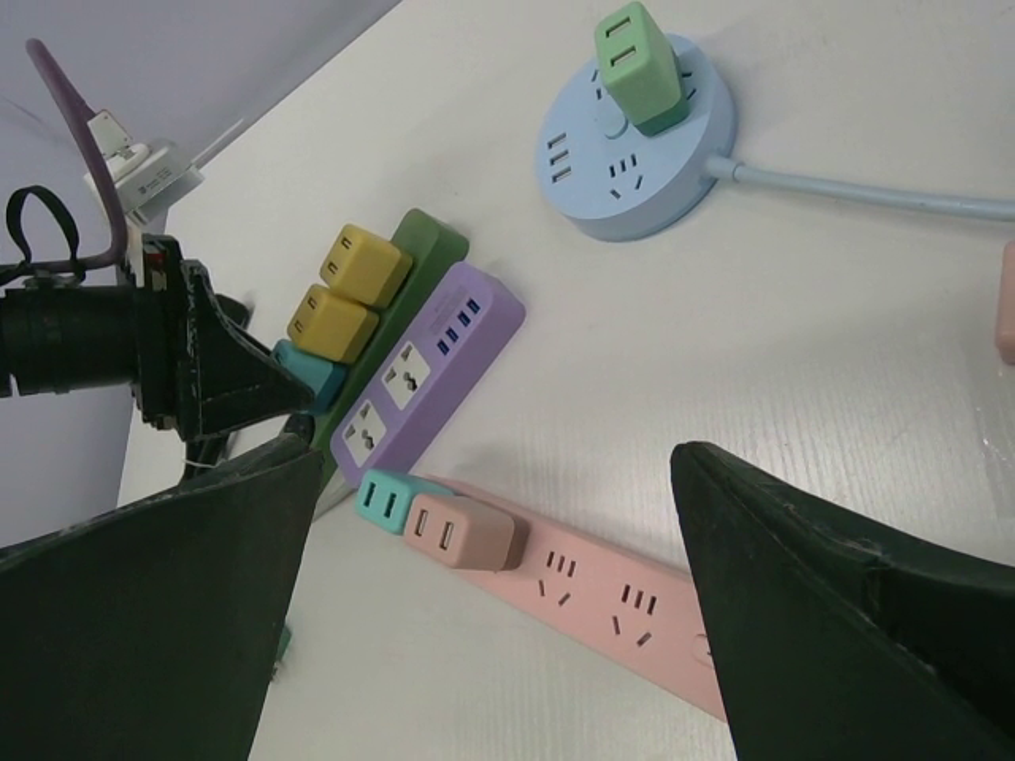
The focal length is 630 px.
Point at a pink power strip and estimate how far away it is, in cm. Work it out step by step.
Pixel: (628, 606)
Edges: (560, 630), (607, 543)
Size in the image = sqrt((607 - 560)^2 + (630 - 543)^2) = 99 px
True size: about 4.5 cm
Distance = focal length * true size / size in the image = 630 * 4.5 / 99 = 28.6 cm
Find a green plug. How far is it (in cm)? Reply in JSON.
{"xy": [639, 70], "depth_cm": 27.4}
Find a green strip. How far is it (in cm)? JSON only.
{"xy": [435, 246], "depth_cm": 40.7}
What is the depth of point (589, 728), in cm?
29.0
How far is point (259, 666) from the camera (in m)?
0.117
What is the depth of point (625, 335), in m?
0.329
